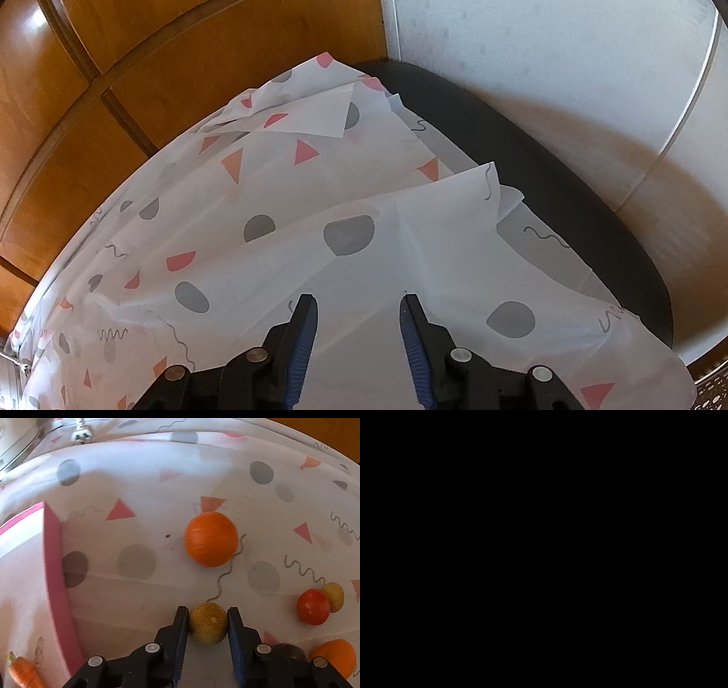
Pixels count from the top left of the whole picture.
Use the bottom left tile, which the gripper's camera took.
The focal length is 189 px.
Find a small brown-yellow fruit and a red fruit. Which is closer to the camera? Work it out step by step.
Small brown-yellow fruit: pixel (208, 625), depth ~ 10.2 cm
Red fruit: pixel (313, 607), depth ~ 12.9 cm
Depths: 10.2 < 12.9
Answer: small brown-yellow fruit
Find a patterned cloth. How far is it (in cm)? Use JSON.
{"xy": [153, 477], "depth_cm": 17.4}
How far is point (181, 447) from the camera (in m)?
0.176
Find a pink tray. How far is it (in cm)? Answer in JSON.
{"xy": [55, 558], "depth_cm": 10.8}
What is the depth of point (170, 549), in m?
0.147
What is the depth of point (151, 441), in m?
0.166
